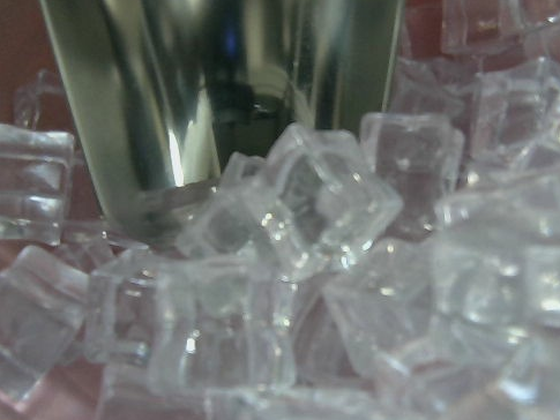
**what depth is the surface at 259,133 at
[mm] Return JSON.**
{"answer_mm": 145}

**From where this photo was taken, how far away is the surface at 371,0, in mm? Return JSON.**
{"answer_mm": 137}

**What's the distance from my viewpoint to the surface at 350,14, in mm? Return JSON.**
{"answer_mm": 138}

**What distance is there between the surface at 371,0 and the surface at 264,87, in mm? Return JSON.**
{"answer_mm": 35}

**Find the depth of the surface at 147,37. [mm] Return JSON.**
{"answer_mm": 128}

